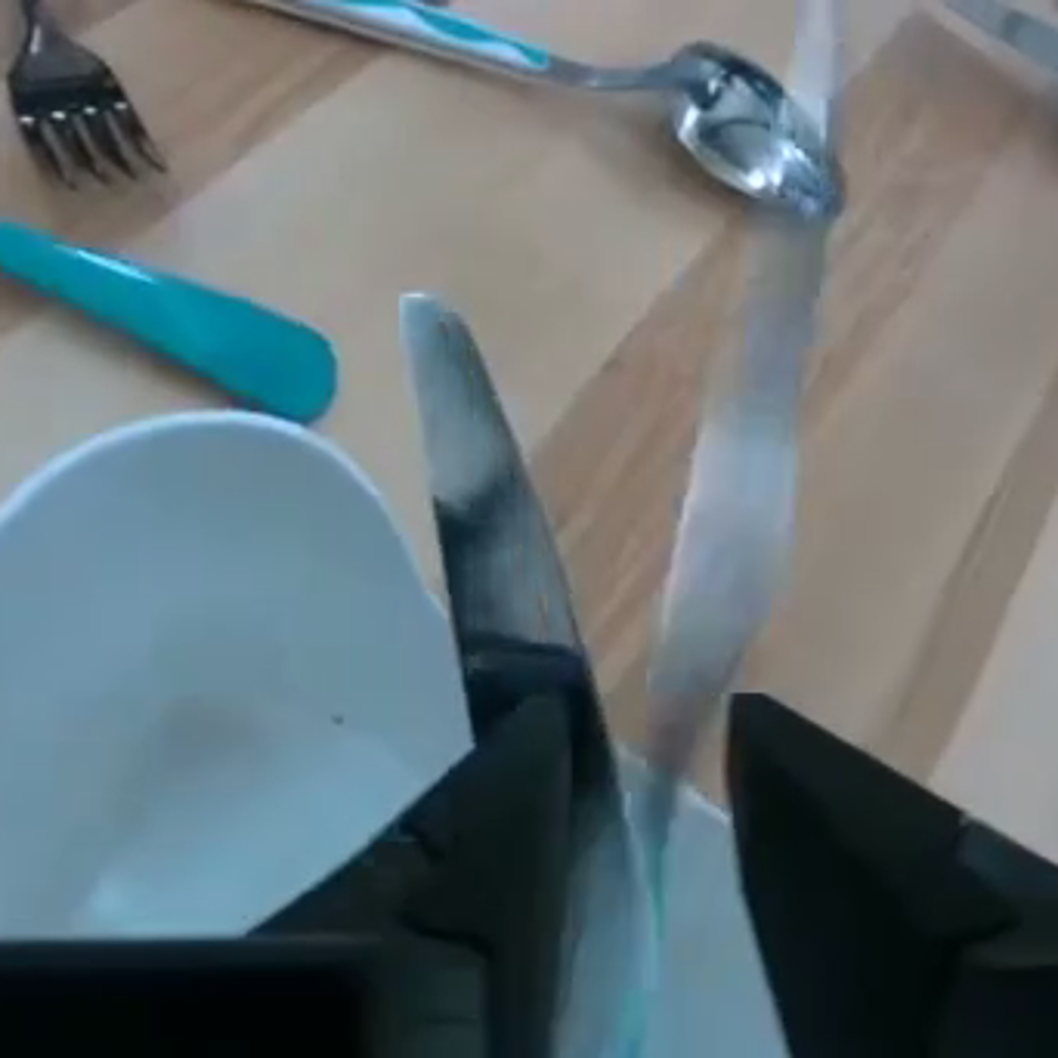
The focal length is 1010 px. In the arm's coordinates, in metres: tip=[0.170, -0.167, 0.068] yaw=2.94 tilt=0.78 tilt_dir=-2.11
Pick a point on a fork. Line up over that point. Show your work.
Fork: at (85, 128)
Where the gripper would land: (481, 827)
Error right in the picture ≈ -0.087 m
Error up in the picture ≈ 0.137 m
Picture right, in the arm's axes = (cos(yaw), sin(yaw)) = (cos(2.94), sin(2.94)) = (-0.980, 0.200)
Picture up, in the arm's axes = (-sin(yaw), cos(yaw)) = (-0.200, -0.980)
Move = error right * picture right + error up * picture up = -0.087 * (-0.980, 0.200) + 0.137 * (-0.200, -0.980) = (0.058, -0.152) m
Target = tip + move = (0.170, -0.167) + (0.058, -0.152) = (0.228, -0.319) m
Length of the move = sqrt(0.058^2 + (-0.152)^2) = 0.163 m
Lined up already (within 0.02 m)? 0.163 >= 0.02, so no
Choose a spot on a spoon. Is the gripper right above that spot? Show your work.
Spoon: at (744, 128)
Where the gripper would land: (481, 827)
Error right in the picture ≈ 0.062 m
Error up in the picture ≈ 0.174 m
Picture right, in the arm's axes = (cos(yaw), sin(yaw)) = (cos(2.94), sin(2.94)) = (-0.980, 0.200)
Picture up, in the arm's axes = (-sin(yaw), cos(yaw)) = (-0.200, -0.980)
Move = error right * picture right + error up * picture up = 0.062 * (-0.980, 0.200) + 0.174 * (-0.200, -0.980) = (-0.096, -0.158) m
Target = tip + move = (0.170, -0.167) + (-0.096, -0.158) = (0.074, -0.325) m
Length of the move = sqrt((-0.096)^2 + (-0.158)^2) = 0.185 m
Lined up (within 0.02 m)? 0.185 >= 0.02, so no
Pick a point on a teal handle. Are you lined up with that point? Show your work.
Teal handle: at (255, 354)
Where the gripper would land: (481, 827)
Error right in the picture ≈ -0.048 m
Error up in the picture ≈ 0.089 m
Picture right, in the arm's axes = (cos(yaw), sin(yaw)) = (cos(2.94), sin(2.94)) = (-0.980, 0.200)
Picture up, in the arm's axes = (-sin(yaw), cos(yaw)) = (-0.200, -0.980)
Move = error right * picture right + error up * picture up = -0.048 * (-0.980, 0.200) + 0.089 * (-0.200, -0.980) = (0.029, -0.097) m
Target = tip + move = (0.170, -0.167) + (0.029, -0.097) = (0.199, -0.264) m
Length of the move = sqrt(0.029^2 + (-0.097)^2) = 0.101 m
Lined up (within 0.02 m)? 0.101 >= 0.02, so no
